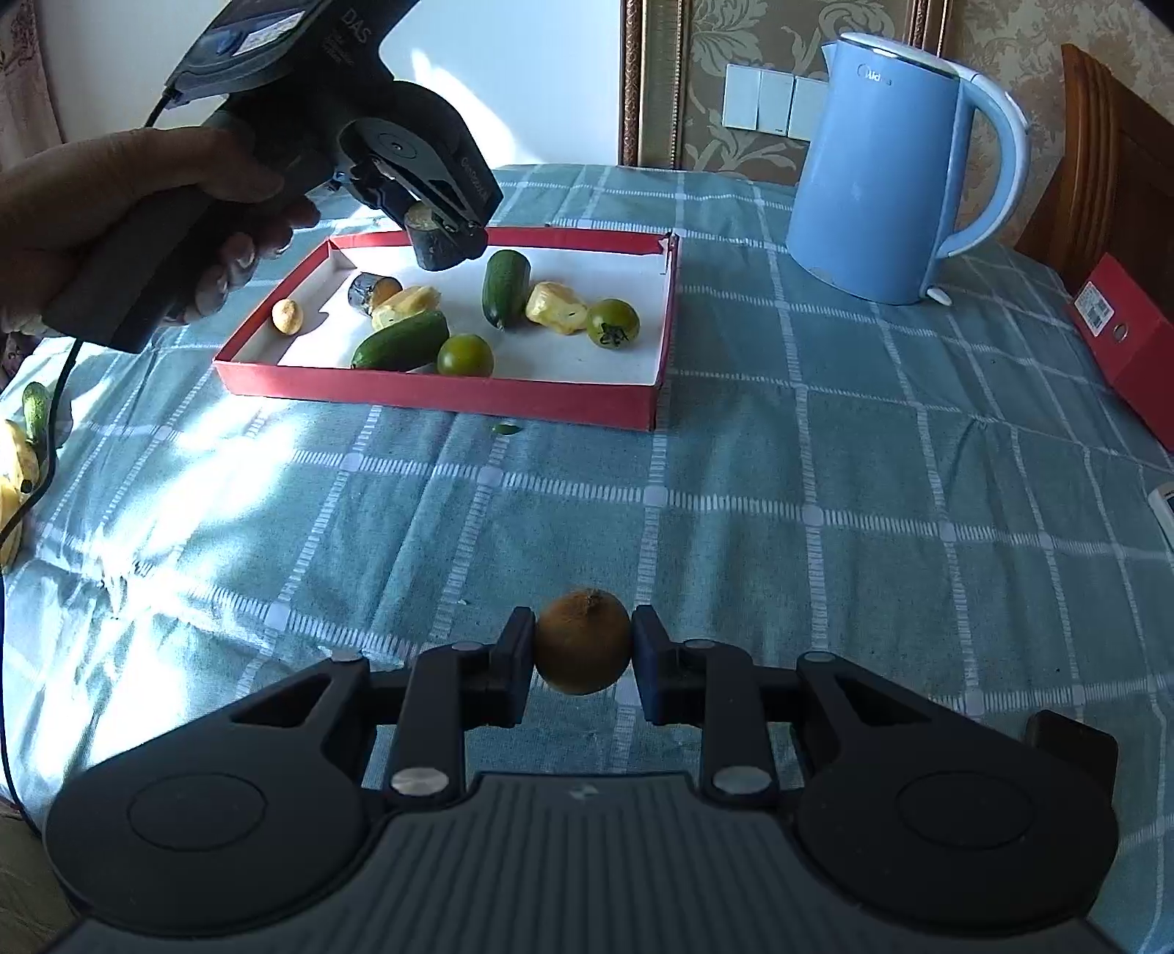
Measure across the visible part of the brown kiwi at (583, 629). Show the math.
Physical size ~ 2.7 cm
Opposite edges: (583, 588), (583, 695)
Apparent size = 695 - 588 = 107 px
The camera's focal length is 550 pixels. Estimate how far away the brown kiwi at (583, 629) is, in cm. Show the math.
Distance from the camera = focal length * physical size / apparent size = 550 * 2.7 / 107 = 13.9 cm
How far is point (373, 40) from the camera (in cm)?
12.8
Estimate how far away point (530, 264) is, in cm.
42.3
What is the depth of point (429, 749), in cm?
6.3
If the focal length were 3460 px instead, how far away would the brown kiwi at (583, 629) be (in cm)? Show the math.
Distance from the camera = focal length * physical size / apparent size = 3460 * 2.7 / 107 = 87.3 cm
